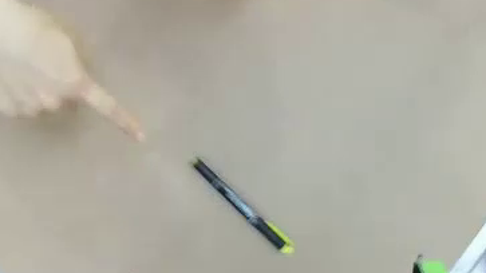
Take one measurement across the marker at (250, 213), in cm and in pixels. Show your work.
Actual span ≈ 13.4 cm
Edges: (194, 161), (292, 252)
Span in pixels = √((292 - 194)² + (252 - 161)²) = 134 px
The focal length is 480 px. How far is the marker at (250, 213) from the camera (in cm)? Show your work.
Depth = focal length · actual span / span in pixels = 480 · 13.4 / 134 = 48.0 cm
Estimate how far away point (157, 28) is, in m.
0.500
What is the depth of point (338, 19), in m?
0.504
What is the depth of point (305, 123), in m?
0.490
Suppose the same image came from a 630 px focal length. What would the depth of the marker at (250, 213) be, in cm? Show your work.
Depth = focal length · actual span / span in pixels = 630 · 13.4 / 134 = 63.0 cm
